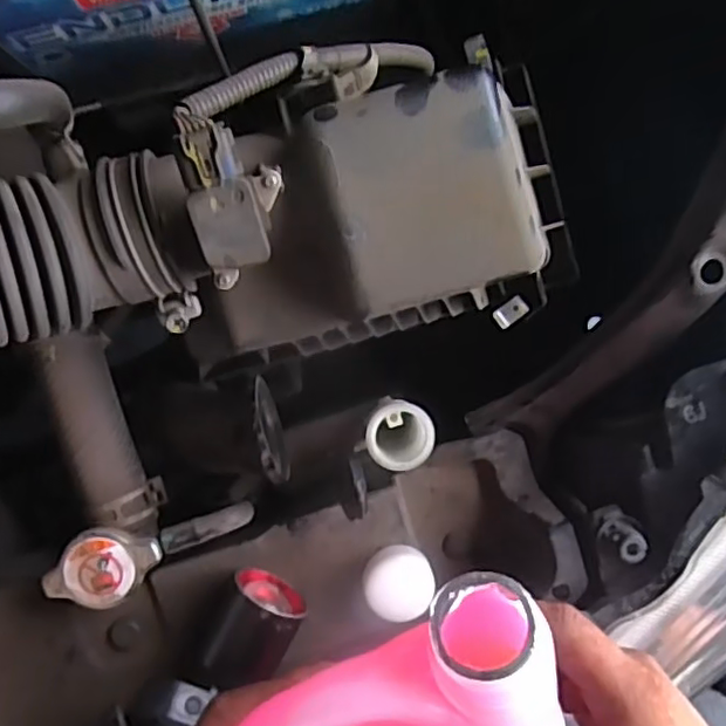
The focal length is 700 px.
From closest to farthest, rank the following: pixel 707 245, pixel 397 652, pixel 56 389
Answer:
pixel 397 652 < pixel 707 245 < pixel 56 389

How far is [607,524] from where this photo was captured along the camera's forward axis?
381 mm

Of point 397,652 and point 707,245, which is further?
point 707,245

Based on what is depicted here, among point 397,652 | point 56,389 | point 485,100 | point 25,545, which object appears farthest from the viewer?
point 25,545

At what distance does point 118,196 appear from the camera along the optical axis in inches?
12.44

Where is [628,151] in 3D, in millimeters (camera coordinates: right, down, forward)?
(192, -153, 504)

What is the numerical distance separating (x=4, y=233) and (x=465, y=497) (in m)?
0.288

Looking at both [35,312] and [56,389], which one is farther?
[56,389]

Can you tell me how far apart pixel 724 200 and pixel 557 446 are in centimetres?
17.3

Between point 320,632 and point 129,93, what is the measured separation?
13.88 inches

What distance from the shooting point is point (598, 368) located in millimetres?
402

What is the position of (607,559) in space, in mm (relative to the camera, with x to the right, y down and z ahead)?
(133, 107, 379)

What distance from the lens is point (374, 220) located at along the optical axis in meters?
0.314

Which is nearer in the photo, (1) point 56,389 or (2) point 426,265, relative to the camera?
(2) point 426,265

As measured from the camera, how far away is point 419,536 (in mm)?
427

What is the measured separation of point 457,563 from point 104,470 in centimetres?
22.1

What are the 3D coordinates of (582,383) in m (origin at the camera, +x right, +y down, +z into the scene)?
(0.129, 0.012, 0.409)

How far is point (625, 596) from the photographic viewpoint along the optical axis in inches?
14.57

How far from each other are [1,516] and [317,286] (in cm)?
29.6

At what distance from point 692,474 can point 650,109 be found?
10.44 inches

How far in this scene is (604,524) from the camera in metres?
0.382

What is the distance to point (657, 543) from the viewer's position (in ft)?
1.216

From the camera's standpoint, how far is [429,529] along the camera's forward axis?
42.8 centimetres
